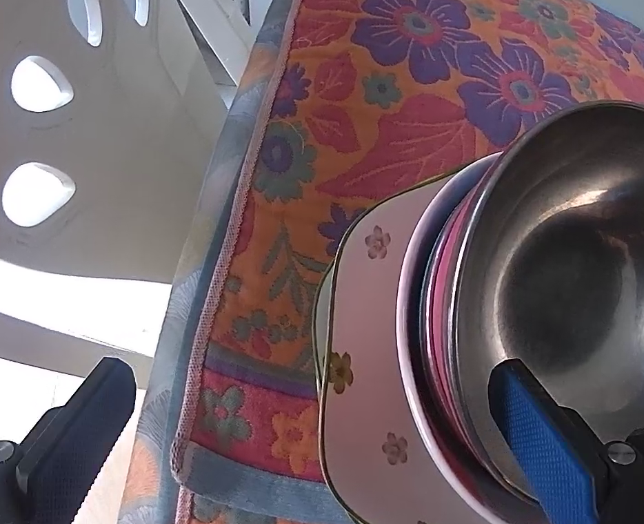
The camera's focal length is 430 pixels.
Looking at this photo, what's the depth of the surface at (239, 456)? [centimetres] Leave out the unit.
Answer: 18.1
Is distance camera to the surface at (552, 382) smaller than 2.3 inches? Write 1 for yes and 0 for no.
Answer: 0
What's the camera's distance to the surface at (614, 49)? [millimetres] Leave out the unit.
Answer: 316
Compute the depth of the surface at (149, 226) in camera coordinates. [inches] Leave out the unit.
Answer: 11.8
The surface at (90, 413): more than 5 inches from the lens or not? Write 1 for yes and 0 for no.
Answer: 0
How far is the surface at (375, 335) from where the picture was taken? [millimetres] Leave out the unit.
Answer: 168
